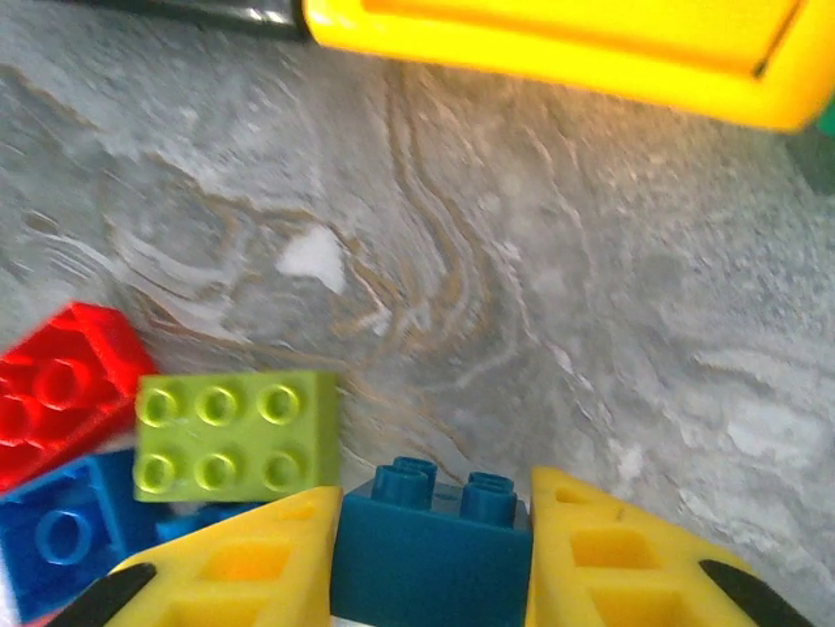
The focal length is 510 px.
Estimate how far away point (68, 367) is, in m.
0.14
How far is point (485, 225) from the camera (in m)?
0.15
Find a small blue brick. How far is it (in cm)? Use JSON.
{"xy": [71, 523], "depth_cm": 13.1}
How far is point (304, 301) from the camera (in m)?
0.15
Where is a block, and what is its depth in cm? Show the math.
Pixel: (253, 436)
Edges: (138, 436), (337, 436)
Size in the image = 337 − 138 = 199 px
True size ≈ 5.0 cm
Distance = focal length × true size ÷ size in the image = 510 × 5.0 ÷ 199 = 12.8 cm
